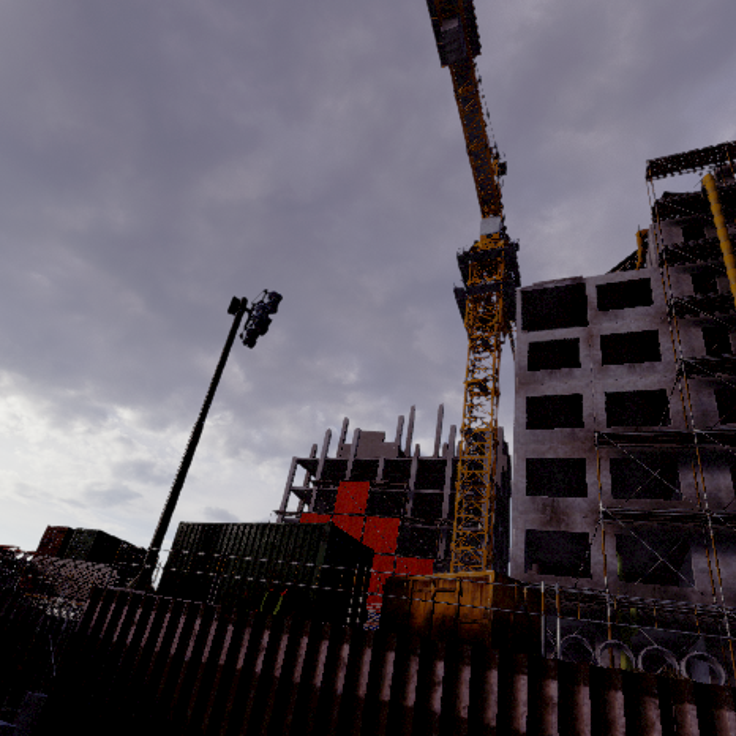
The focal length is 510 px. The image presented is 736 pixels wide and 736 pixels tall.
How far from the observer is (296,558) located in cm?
1301

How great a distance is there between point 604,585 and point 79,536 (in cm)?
3232

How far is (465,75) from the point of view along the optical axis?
47.6m

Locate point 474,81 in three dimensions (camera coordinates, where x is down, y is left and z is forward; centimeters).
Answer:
(-2477, -908, 4730)

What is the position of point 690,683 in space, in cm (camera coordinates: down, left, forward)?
(511, -519, 815)

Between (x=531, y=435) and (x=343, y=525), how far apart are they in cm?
3064

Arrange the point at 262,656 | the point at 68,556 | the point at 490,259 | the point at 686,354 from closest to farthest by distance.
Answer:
the point at 262,656 → the point at 686,354 → the point at 68,556 → the point at 490,259

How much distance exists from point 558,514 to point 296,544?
56.2 feet

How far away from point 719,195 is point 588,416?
15002mm

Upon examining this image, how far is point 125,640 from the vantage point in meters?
12.2

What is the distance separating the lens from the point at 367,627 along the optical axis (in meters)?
23.0

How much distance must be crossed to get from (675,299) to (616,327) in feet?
10.6

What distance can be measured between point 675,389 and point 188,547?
83.0ft

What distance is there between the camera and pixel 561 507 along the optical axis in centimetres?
2586

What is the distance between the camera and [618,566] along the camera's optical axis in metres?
23.5

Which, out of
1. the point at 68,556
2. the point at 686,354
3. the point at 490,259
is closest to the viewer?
the point at 686,354

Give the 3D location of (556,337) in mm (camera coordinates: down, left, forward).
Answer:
(-1727, -11384, 32036)

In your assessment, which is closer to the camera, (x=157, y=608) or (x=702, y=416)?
(x=157, y=608)

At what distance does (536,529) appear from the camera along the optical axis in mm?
25605

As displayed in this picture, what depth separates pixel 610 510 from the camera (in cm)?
2366

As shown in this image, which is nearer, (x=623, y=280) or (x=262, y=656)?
(x=262, y=656)

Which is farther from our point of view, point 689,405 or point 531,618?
point 689,405

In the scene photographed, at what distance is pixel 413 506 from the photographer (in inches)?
2162
